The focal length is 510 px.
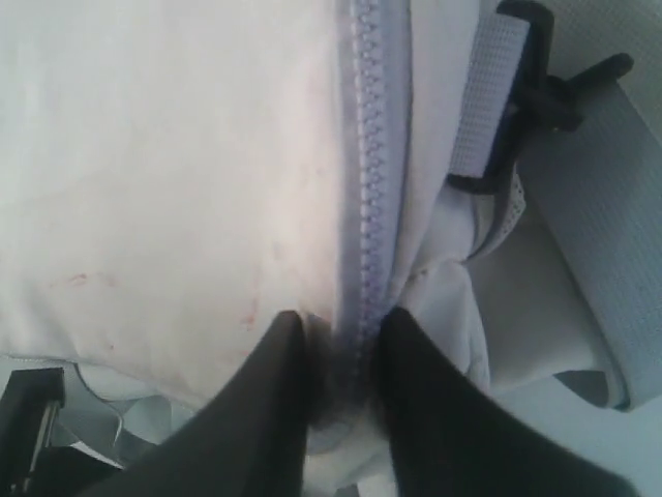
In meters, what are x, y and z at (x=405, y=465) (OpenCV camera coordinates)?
(0.013, 0.042, 0.091)

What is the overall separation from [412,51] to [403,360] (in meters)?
0.059

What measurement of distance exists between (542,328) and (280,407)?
10.6 cm

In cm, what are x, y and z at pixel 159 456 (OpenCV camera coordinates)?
(-2.2, 3.0, 6.8)

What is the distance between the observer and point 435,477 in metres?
0.064

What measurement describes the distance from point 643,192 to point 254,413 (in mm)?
125

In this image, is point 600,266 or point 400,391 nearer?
point 400,391

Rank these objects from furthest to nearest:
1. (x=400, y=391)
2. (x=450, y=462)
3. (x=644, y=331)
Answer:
(x=644, y=331) > (x=400, y=391) > (x=450, y=462)

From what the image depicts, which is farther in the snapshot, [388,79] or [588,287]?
[588,287]

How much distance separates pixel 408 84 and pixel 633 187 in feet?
0.274

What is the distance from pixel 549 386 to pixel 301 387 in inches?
5.84

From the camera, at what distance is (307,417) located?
11.1cm

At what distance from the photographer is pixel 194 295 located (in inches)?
6.64

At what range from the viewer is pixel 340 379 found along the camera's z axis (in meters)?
0.109

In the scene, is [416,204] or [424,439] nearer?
[424,439]

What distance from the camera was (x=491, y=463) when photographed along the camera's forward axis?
2.42 inches

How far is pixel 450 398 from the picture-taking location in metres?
0.079

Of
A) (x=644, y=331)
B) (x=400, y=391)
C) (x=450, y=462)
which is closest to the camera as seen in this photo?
(x=450, y=462)

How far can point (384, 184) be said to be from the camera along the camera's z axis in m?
0.102

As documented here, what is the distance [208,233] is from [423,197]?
83 millimetres

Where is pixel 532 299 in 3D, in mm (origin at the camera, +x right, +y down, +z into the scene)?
(64, 23, 161)

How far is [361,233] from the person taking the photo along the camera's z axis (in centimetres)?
10.3

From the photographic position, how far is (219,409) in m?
0.080
